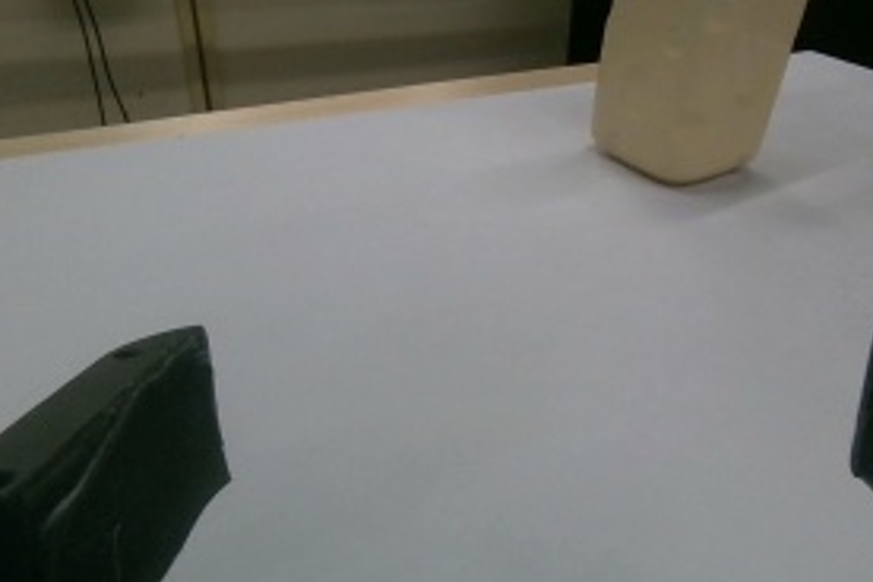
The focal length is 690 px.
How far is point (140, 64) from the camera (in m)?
1.345
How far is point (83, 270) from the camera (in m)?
0.281
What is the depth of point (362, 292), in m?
0.281
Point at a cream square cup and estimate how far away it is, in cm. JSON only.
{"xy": [694, 61], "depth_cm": 34.1}
